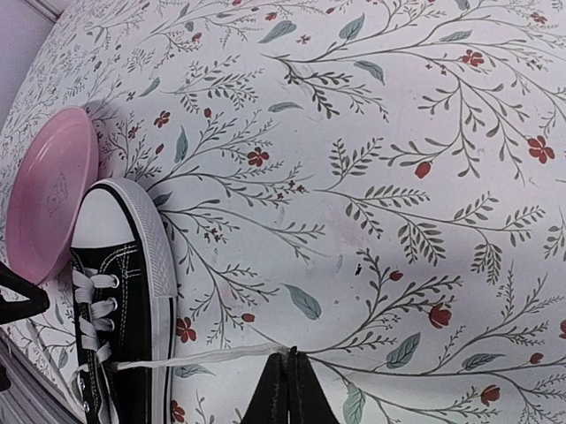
how far apart pixel (416, 173) and pixel (264, 45)
A: 10 centimetres B: 15 centimetres
B

how far apart pixel (319, 64) and pixel (356, 242)
A: 6 centimetres B: 13 centimetres C: 26 centimetres
B

how far apart pixel (210, 324) and pixel (209, 100)
A: 16 centimetres B: 10 centimetres
A

From the camera, how far is pixel (170, 200)?
A: 21 centimetres B: 96 centimetres C: 10 centimetres D: 45 centimetres
A

